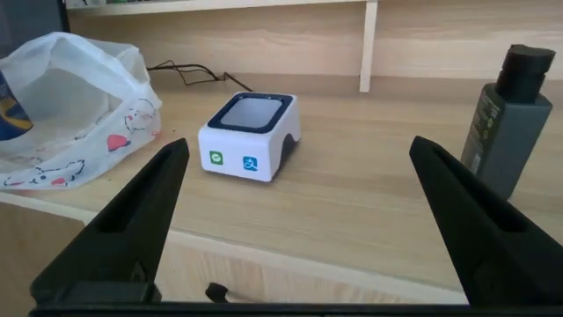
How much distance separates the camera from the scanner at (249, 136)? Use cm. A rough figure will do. 32
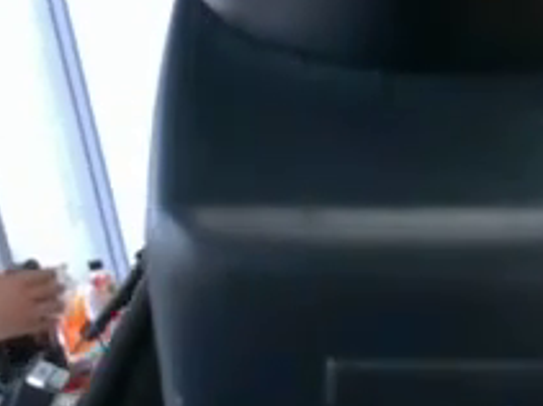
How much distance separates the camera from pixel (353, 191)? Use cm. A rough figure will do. 5
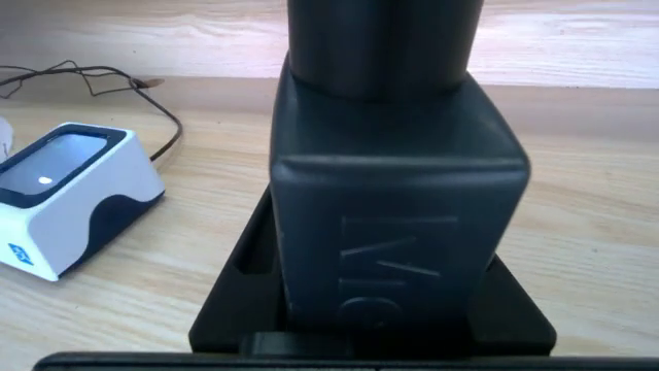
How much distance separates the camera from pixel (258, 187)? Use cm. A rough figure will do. 31
